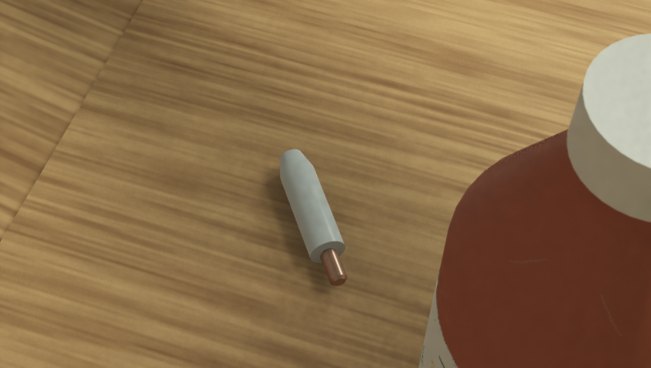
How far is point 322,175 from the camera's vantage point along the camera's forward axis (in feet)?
1.248

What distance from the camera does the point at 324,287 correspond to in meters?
0.356

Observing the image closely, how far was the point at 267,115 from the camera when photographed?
394 mm

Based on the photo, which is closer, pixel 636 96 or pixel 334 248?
pixel 636 96

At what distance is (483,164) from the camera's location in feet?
1.264

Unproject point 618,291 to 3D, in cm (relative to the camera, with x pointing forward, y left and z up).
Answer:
(20.3, -5.0, -1.8)

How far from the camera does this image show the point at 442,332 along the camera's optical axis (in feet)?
0.782

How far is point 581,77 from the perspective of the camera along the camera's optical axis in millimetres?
409

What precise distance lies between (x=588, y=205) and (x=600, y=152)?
0.015 metres

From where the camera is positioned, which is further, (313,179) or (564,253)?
(313,179)

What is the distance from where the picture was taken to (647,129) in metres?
0.187

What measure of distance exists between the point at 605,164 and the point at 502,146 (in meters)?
0.202

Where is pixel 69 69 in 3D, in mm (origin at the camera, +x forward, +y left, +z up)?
(405, 87, 39)

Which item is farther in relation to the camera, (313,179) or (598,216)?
(313,179)

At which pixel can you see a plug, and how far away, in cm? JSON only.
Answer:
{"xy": [313, 214], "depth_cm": 35.8}

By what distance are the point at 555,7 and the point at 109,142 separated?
0.546ft

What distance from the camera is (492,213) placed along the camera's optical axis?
0.221m

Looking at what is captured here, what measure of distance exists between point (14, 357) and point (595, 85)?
0.207m
